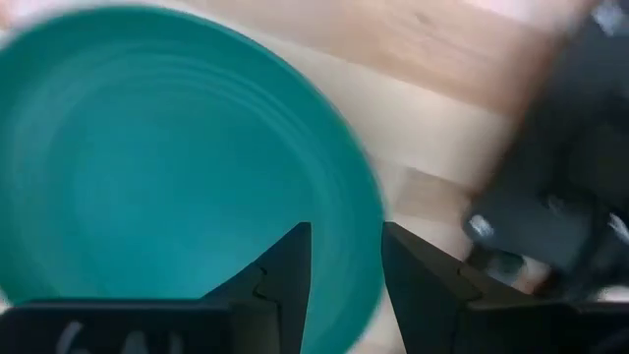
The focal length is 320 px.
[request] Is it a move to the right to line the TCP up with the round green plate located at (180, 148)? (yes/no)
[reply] no
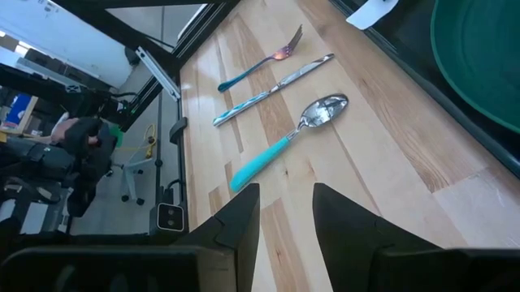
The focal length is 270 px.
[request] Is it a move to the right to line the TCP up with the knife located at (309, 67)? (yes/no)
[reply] yes
